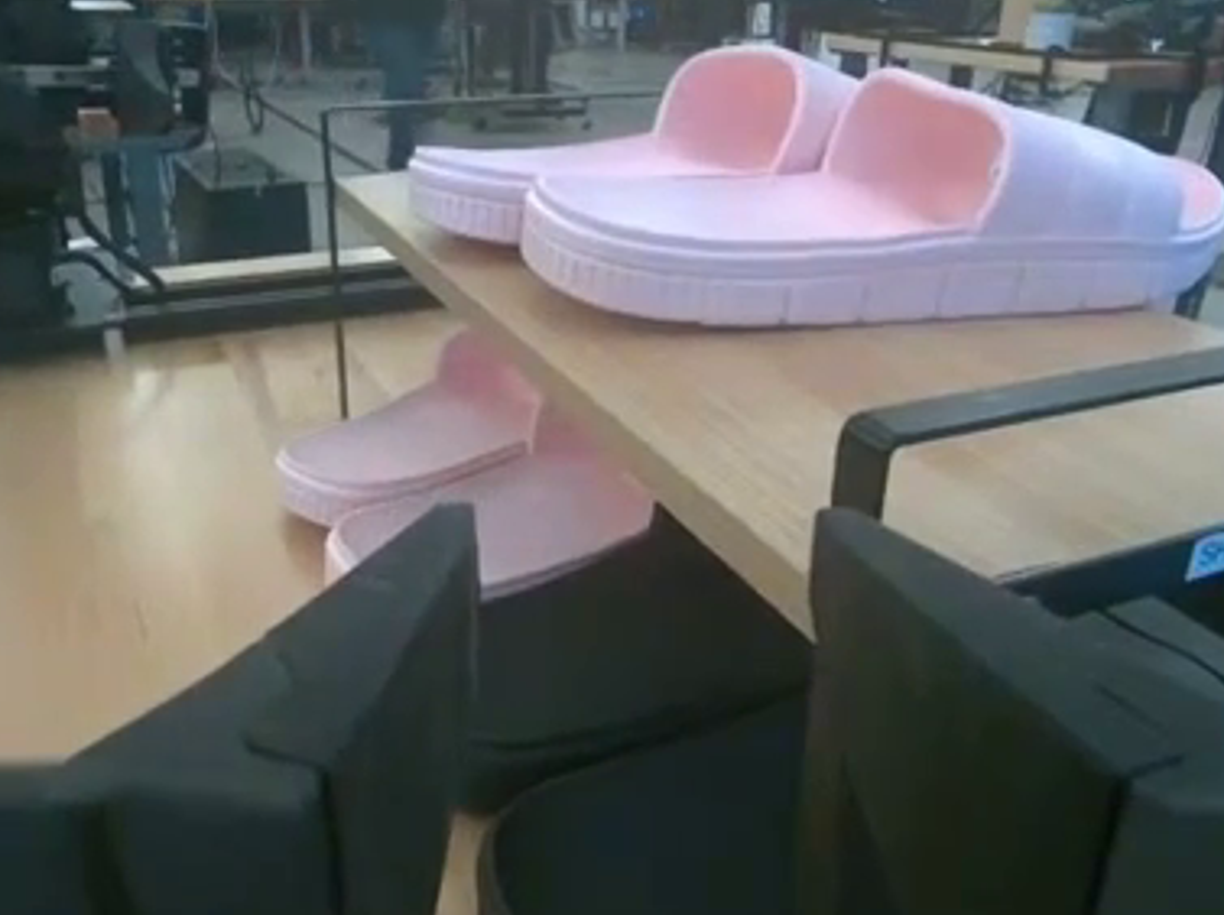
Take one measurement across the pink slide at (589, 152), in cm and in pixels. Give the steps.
Physical size ≈ 16.4 cm
Edges: (414, 197), (855, 86)
Size in the image = √((855 − 414)² + (197 − 86)²) = 455 px
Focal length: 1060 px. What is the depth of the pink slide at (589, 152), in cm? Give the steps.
Depth = focal length × physical size / size in the image = 1060 × 16.4 / 455 = 38.2 cm
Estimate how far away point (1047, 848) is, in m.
0.064
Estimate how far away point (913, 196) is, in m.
0.332
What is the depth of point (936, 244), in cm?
29.9
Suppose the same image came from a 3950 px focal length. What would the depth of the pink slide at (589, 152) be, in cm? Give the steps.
Depth = focal length × physical size / size in the image = 3950 × 16.4 / 455 = 142.4 cm
